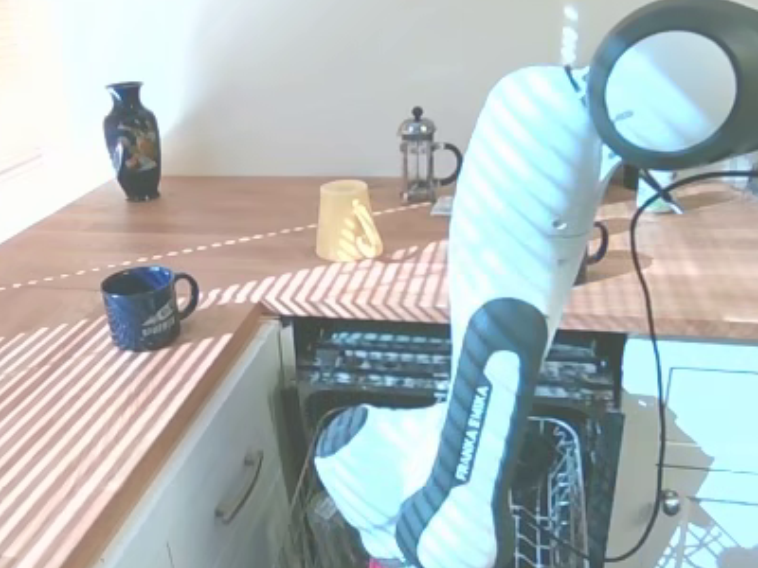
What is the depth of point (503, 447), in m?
0.586
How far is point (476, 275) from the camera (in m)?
0.585
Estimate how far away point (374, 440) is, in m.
0.703
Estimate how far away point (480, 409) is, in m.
0.579
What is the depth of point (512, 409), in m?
0.578
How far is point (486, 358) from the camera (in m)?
0.571
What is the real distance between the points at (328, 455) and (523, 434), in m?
0.197
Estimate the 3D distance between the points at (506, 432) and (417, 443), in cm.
12.9
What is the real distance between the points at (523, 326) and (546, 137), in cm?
14.0
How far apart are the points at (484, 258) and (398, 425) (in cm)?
20.5
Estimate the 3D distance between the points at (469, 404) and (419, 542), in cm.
12.8
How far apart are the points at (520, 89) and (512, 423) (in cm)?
25.1
